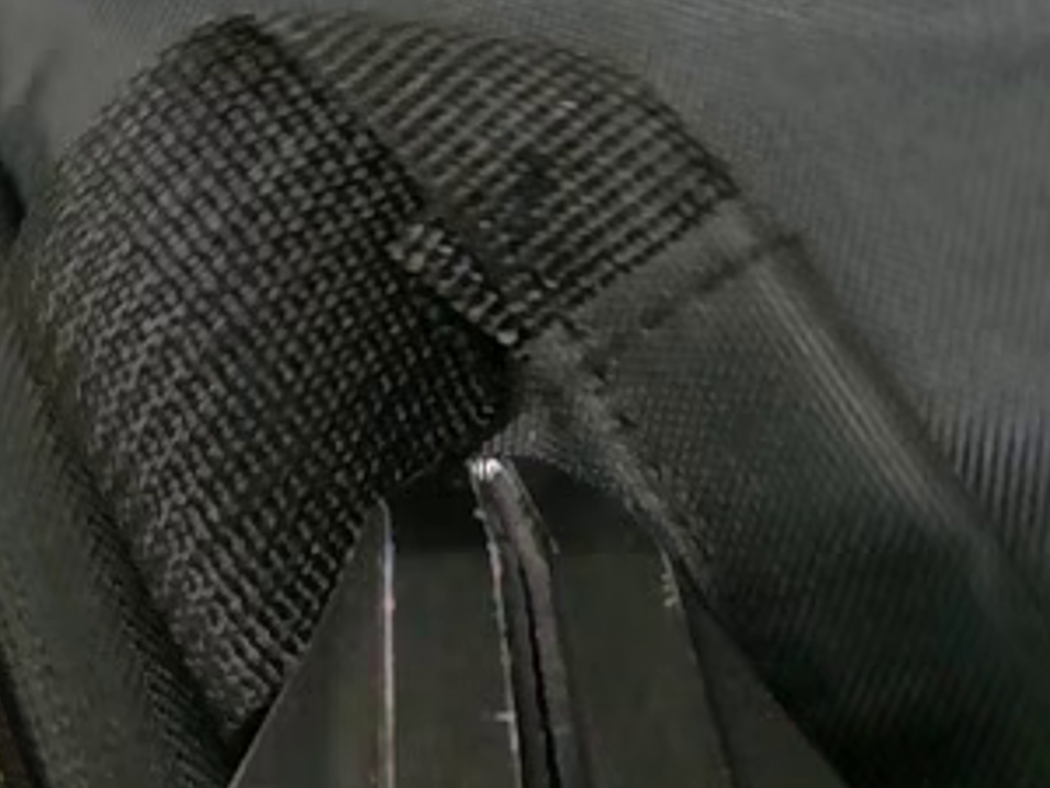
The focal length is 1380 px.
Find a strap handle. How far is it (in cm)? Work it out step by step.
Position in the image: (295, 313)
Opposite edges: (106, 497), (515, 46)
Apparent size = √((515 - 106)² + (497 - 46)²) = 609 px
Real size ≈ 4.6 cm
Distance from the camera = focal length × real size / apparent size = 1380 × 4.6 / 609 = 10.4 cm
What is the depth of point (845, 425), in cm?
8.9
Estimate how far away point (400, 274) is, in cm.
9.9
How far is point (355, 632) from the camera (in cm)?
7.3
